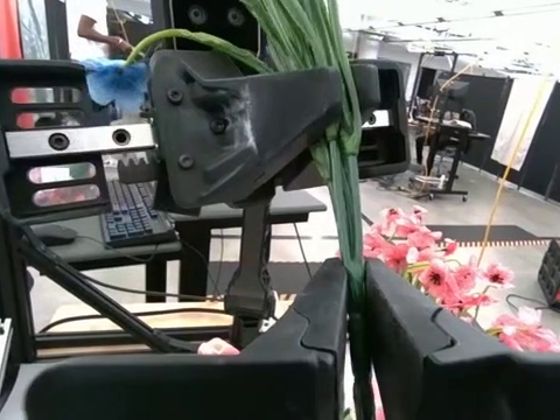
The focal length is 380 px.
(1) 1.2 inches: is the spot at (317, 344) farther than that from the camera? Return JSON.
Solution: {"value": true}
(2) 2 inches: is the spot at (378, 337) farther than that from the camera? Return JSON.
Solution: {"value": true}
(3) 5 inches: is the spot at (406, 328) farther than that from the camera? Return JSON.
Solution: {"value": false}
